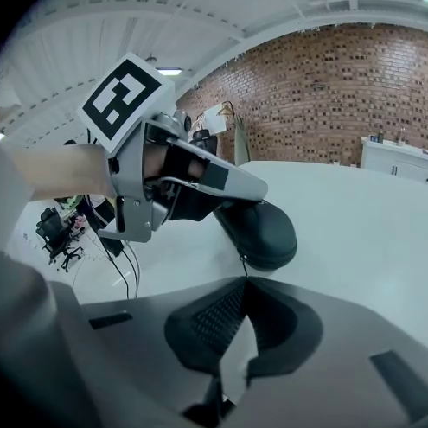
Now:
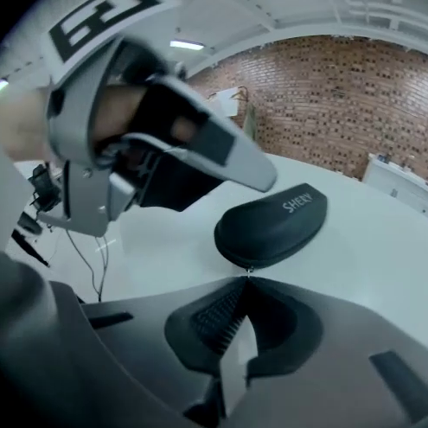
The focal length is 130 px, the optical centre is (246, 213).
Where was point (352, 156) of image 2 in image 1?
[345, 143]
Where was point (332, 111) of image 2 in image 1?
[316, 104]
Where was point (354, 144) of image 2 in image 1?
[345, 132]
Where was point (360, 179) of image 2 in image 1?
[359, 164]
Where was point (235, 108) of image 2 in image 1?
[224, 123]
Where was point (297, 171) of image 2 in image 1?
[292, 173]
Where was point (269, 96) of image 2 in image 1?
[253, 105]
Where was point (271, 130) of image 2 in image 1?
[262, 137]
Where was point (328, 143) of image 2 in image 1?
[320, 136]
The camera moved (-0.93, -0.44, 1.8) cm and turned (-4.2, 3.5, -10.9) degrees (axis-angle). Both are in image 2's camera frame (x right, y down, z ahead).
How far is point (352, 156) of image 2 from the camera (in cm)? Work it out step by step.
Same point in image 1: (345, 143)
Lens distortion: too large to triangulate
Depth by eye ≈ 138.0 cm
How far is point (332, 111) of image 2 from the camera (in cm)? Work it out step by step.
Same point in image 1: (316, 104)
Lens distortion: too large to triangulate
Depth by eye ≈ 127.2 cm
